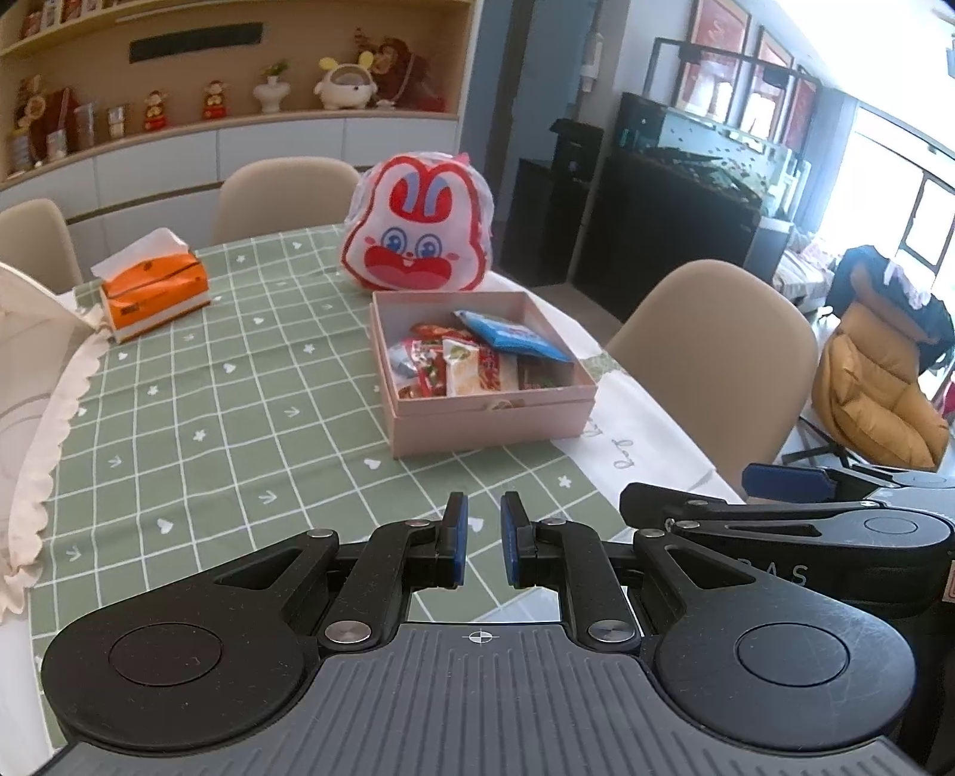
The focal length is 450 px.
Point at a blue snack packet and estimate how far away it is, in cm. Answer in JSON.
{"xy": [514, 336], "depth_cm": 46.9}
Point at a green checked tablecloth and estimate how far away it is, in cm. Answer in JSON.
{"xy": [239, 418], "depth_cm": 40.6}
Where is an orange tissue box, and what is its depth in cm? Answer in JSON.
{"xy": [156, 287], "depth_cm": 47.5}
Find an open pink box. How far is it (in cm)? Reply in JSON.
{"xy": [490, 421], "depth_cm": 41.1}
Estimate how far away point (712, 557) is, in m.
0.081
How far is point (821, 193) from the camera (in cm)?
289.2
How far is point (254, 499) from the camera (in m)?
0.339
